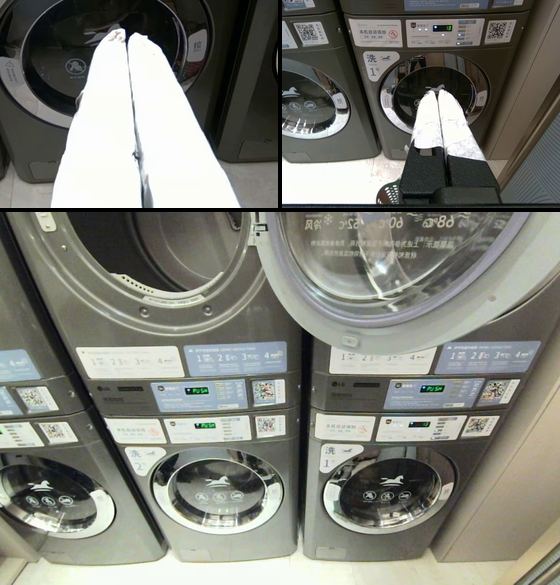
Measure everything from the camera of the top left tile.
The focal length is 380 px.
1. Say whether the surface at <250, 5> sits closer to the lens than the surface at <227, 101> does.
Yes
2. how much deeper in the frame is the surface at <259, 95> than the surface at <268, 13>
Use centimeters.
~21.8 centimetres
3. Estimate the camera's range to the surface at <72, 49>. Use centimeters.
~92.5 centimetres
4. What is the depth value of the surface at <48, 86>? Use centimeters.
~100.8 centimetres
